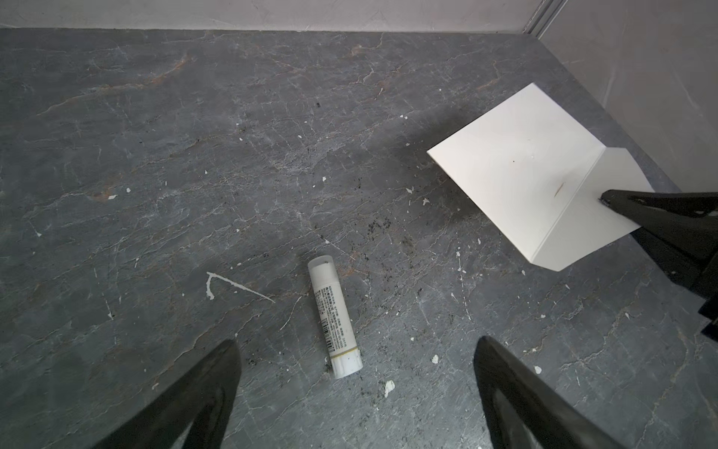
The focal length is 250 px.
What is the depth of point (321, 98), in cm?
37.5
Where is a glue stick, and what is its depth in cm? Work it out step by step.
Pixel: (334, 314)
Edges: (320, 319), (348, 313)
Apparent size = sqrt((348 - 320)**2 + (319 - 313)**2) = 29 px
Real size ~ 2.5 cm
Depth = focal length * real size / apparent size = 250 * 2.5 / 29 = 21.6 cm
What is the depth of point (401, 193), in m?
0.324
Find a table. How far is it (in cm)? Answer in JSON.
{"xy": [155, 155], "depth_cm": 28.2}
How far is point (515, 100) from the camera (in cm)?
28.2
